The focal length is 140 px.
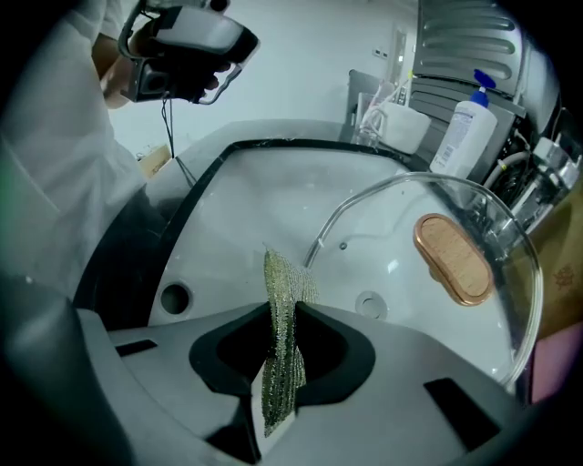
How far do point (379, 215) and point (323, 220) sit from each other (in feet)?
0.38

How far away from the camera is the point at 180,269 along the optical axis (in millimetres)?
82

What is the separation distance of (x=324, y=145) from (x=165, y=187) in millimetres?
234

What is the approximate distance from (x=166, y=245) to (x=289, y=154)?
0.687 feet

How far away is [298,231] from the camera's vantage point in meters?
0.21

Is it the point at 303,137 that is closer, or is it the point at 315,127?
the point at 303,137

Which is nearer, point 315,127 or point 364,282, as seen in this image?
point 364,282

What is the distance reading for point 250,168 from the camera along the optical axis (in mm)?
208

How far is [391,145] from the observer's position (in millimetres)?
218

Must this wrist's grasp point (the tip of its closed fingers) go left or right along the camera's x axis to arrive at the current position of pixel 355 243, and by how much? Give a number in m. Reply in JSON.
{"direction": "right", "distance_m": 0.127}

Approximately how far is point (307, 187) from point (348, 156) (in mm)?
94

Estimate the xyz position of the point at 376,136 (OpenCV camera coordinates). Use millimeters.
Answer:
(195, -219, 241)

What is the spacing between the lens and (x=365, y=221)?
234mm

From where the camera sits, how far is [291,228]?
213mm

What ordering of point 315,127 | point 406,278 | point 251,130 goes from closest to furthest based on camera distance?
point 406,278 < point 251,130 < point 315,127

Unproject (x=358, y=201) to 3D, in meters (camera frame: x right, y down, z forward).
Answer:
(0.111, -0.051, 0.206)

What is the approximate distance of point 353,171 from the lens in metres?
0.22

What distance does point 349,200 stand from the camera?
0.21m

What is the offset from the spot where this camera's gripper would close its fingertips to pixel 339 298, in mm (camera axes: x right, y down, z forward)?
(83, 49, 87)

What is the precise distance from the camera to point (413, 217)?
19.0 cm

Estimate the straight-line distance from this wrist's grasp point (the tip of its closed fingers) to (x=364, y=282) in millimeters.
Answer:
177

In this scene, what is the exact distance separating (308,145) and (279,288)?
0.22 meters

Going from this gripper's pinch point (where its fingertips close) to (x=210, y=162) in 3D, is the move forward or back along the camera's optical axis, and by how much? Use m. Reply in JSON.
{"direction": "forward", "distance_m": 0.038}

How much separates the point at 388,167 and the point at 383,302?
248mm

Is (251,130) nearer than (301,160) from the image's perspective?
No

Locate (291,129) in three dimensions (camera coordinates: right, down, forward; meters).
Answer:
(0.004, -0.218, 0.249)

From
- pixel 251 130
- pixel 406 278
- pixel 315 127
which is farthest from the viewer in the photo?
pixel 315 127
